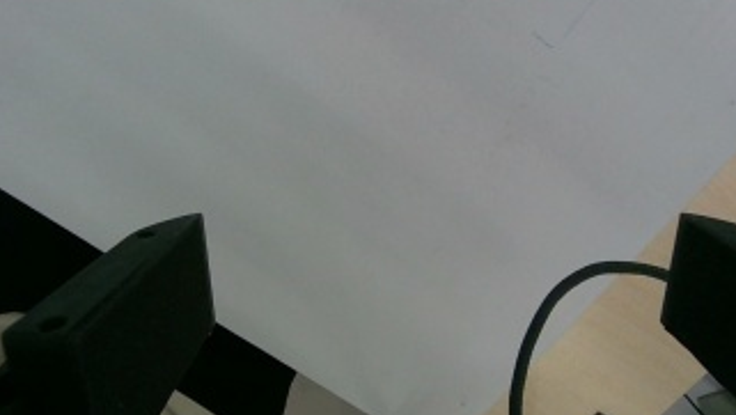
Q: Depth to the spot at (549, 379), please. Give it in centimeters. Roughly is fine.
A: 37 cm
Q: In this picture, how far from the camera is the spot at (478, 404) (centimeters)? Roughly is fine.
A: 36 cm
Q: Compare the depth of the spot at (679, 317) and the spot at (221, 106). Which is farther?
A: the spot at (221, 106)
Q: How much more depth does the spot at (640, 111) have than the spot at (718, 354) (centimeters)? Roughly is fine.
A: 20 cm
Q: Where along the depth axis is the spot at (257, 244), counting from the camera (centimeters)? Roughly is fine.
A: 32 cm
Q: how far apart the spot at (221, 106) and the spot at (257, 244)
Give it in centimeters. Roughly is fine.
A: 9 cm
